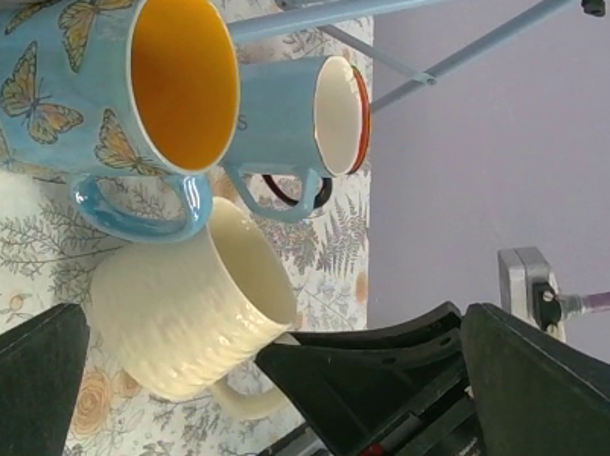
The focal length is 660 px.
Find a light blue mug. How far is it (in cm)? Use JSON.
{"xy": [305, 101], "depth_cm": 41.7}
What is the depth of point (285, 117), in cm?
42.6
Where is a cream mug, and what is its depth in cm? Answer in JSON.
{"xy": [192, 301], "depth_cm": 35.1}
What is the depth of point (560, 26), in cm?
76.4
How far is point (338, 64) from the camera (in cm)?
44.3
